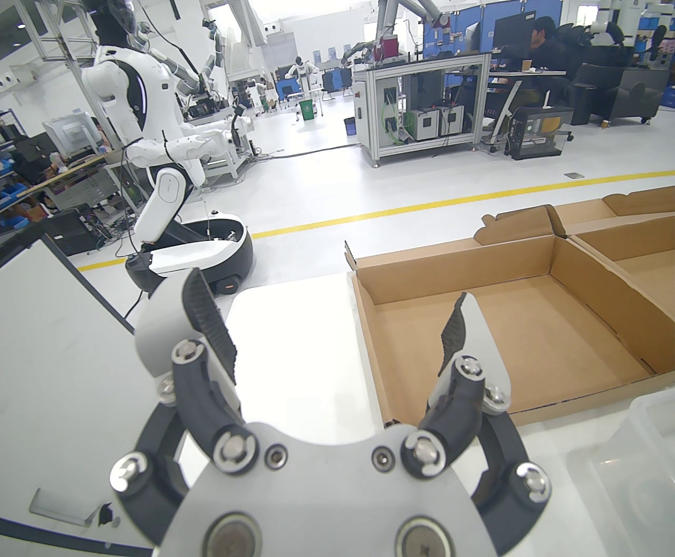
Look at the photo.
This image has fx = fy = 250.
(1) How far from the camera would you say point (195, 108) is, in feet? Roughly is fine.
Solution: 10 feet.
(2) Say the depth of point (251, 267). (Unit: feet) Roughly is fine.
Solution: 6 feet.
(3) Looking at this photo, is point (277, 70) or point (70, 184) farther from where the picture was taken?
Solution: Point (277, 70).
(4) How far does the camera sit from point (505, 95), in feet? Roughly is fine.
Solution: 8 feet.
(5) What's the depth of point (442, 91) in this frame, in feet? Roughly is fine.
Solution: 10 feet.
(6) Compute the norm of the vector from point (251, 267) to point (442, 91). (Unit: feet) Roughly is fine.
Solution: 10 feet.
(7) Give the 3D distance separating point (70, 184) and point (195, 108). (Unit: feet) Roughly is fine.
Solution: 5 feet.
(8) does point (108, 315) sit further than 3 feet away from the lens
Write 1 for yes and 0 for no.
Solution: 0
